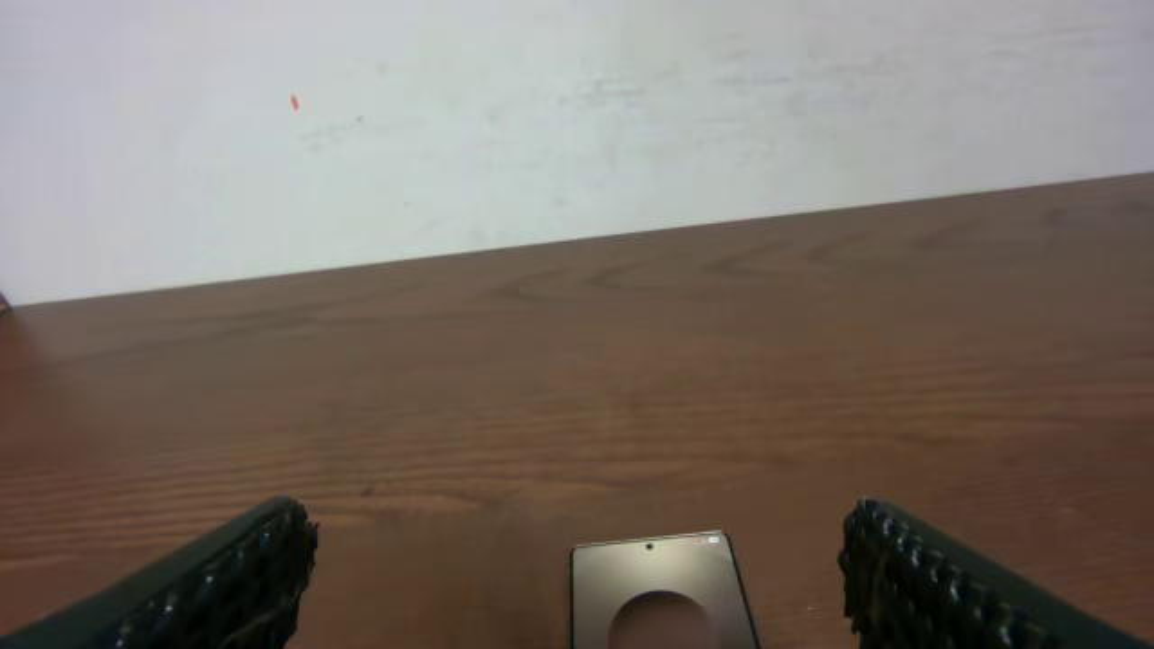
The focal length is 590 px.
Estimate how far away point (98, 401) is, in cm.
43.0
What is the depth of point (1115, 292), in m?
0.434
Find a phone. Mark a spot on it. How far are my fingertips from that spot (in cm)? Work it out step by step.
Where the fingertips would meet: pixel (575, 533), depth ~ 9.5 cm
Phone: pixel (655, 586), depth ~ 25.6 cm
Forward = object depth - fingertip depth = 25.6 - 9.5 = 16.1 cm
Right of the fingertips ~ 3.4 cm
Down from the fingertips ~ 8.1 cm
Straight-line distance = sqrt(forward**2 + right**2 + down**2) = sqrt(16.1**2 + 3.4**2 + 8.1**2) = 18.3 cm
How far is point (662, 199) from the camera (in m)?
0.585
